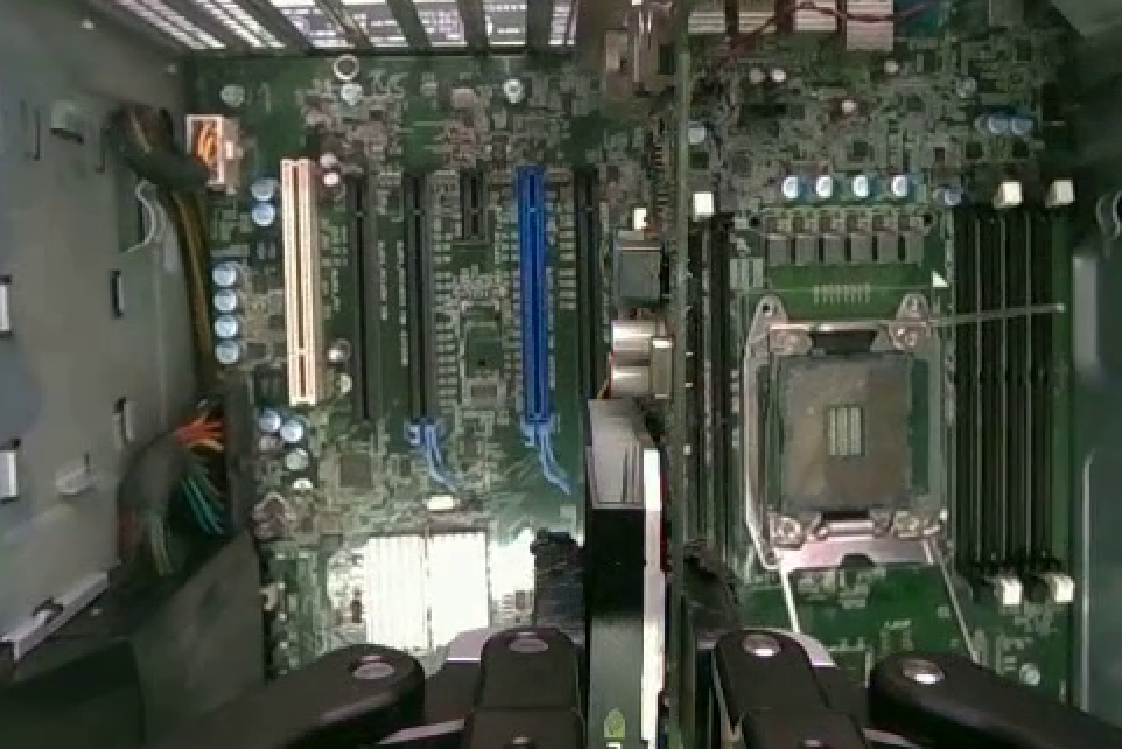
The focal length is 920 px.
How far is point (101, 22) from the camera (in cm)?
26.3
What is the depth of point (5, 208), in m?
0.214
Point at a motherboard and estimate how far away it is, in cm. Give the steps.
Pixel: (449, 260)
Endpoints: (217, 344), (1066, 337)
Size in pixels = √((1066 - 217)² + (344 - 337)²) = 849 px
True size ≈ 31.6 cm
Depth = focal length × true size / size in pixels = 920 × 31.6 / 849 = 34.2 cm
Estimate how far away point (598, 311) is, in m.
0.337
